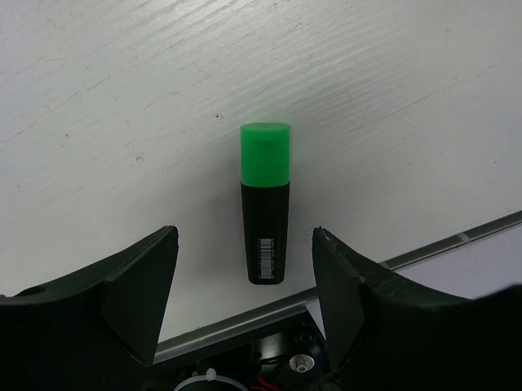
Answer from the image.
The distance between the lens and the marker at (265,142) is 6.5 inches.
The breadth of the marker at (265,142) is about 1.0 inches.
